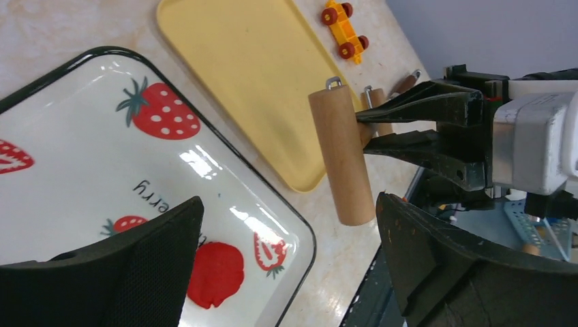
[INFO] the matte pale yellow tray at <245, 42>/the glossy white strawberry tray at <113, 150> closer to jaws: The glossy white strawberry tray.
